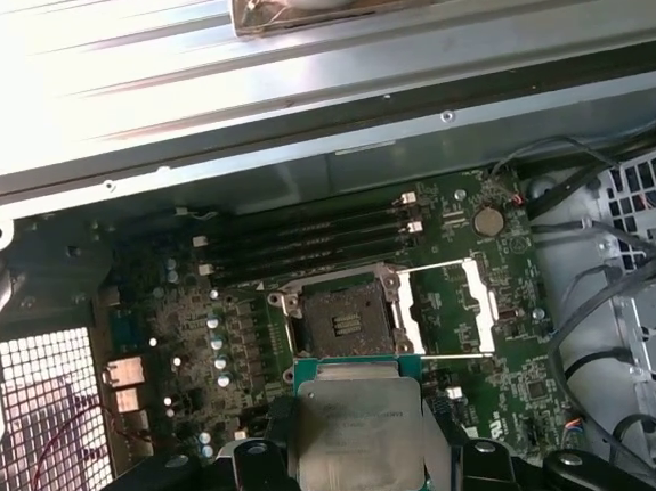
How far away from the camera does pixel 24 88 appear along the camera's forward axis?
361 mm

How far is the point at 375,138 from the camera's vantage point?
18.0 centimetres

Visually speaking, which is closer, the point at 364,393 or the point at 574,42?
the point at 364,393

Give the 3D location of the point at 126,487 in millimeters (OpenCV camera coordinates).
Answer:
(-43, 52, 97)

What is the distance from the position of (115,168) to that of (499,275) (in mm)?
255

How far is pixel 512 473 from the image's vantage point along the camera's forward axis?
101 millimetres

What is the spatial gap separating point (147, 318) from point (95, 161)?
172 millimetres

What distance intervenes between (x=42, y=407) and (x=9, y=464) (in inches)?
1.30

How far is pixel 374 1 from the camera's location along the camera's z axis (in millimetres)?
351

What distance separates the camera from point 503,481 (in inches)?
3.82

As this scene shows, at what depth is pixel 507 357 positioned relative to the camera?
317 millimetres

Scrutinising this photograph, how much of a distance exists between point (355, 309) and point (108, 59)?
0.28m

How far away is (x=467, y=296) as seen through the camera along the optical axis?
0.32 m

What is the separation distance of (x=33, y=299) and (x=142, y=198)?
0.07 m

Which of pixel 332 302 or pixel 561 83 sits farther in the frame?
pixel 332 302

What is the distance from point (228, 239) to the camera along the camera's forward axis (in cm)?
32.7

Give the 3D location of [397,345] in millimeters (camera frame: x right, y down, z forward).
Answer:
(48, 69, 313)

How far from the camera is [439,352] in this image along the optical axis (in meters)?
0.32

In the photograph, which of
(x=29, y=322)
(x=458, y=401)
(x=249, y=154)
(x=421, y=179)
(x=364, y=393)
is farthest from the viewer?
(x=421, y=179)

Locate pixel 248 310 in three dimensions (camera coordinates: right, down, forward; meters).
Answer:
(-0.056, 0.046, 0.319)

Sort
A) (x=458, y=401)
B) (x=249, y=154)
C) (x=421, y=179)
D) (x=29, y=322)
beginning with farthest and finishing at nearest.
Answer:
(x=421, y=179) > (x=458, y=401) > (x=29, y=322) > (x=249, y=154)

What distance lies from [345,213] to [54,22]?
28.6 cm

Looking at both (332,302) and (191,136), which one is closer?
(191,136)
